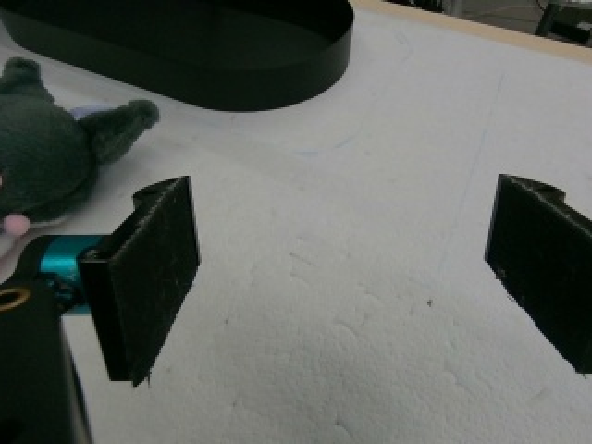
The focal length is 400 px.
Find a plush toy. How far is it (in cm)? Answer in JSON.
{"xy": [12, 156], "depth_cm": 16.0}
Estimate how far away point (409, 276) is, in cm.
18.0
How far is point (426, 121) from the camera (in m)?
0.25
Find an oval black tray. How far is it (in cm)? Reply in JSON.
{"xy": [228, 54], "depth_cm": 29.9}
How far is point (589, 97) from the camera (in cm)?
27.6
